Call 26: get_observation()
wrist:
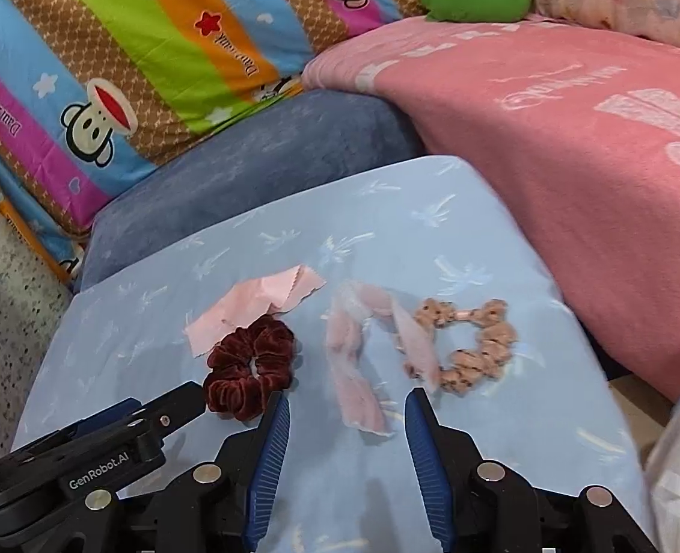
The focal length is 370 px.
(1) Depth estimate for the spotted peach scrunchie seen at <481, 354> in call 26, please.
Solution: ~21.0 cm.
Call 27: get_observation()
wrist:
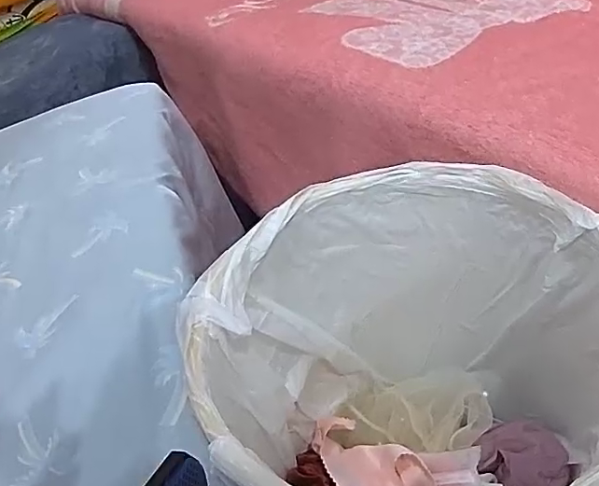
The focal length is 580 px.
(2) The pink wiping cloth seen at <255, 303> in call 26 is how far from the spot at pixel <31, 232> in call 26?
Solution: ~83.3 cm.
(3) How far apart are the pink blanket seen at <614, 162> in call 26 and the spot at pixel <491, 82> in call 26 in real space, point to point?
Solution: ~23.7 cm.
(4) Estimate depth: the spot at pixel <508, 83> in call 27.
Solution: ~40.1 cm.
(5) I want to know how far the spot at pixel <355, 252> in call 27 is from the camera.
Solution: ~39.2 cm.
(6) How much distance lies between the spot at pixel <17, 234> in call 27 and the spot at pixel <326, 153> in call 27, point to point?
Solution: ~27.3 cm.
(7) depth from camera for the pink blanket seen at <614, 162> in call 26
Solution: ~26.7 cm.
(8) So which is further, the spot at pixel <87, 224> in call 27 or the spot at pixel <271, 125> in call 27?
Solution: The spot at pixel <271, 125> in call 27.
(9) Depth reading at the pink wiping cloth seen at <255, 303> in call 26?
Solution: ~32.4 cm.
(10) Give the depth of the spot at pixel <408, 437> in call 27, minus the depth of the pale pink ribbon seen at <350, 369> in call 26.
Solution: 15.9 cm.
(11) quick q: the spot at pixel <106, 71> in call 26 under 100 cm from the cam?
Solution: Yes.
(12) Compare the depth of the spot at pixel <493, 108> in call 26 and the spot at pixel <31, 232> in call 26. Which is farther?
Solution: The spot at pixel <31, 232> in call 26.
